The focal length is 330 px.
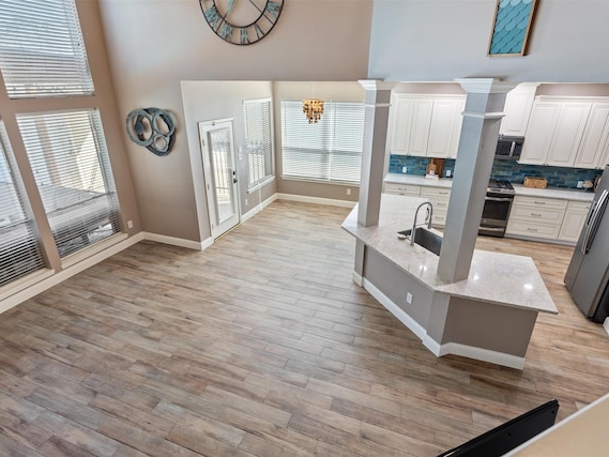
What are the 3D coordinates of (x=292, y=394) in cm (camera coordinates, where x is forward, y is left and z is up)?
(286, 10, -144)

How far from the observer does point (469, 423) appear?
260 cm

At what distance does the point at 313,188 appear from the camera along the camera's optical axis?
743 cm

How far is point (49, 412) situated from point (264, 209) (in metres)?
5.04

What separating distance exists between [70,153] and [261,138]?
345 cm

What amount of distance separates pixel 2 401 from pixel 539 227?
722cm

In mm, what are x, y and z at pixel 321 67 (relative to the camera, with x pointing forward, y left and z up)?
(3502, -182, 1710)

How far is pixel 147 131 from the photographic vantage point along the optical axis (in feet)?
16.0

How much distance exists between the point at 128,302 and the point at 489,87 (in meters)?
4.37

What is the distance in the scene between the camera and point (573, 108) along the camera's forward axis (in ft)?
16.6

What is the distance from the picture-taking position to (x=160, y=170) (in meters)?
5.06

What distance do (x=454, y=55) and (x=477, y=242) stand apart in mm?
3843

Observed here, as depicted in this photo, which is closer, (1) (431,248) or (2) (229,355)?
(2) (229,355)

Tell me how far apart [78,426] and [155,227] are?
3395 millimetres

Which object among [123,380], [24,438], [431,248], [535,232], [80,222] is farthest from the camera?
[535,232]

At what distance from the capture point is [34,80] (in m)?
3.91

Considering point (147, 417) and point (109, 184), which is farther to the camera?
point (109, 184)

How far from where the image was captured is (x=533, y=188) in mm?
5666

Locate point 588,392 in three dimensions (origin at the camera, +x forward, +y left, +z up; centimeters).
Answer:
(288, -248, -143)

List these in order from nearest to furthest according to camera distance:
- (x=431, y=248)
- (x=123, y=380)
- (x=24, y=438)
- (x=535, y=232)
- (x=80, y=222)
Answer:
(x=24, y=438), (x=123, y=380), (x=431, y=248), (x=80, y=222), (x=535, y=232)

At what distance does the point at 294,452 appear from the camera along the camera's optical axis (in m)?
2.41

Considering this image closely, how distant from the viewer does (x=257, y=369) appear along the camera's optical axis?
3108mm

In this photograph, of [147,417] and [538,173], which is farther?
[538,173]
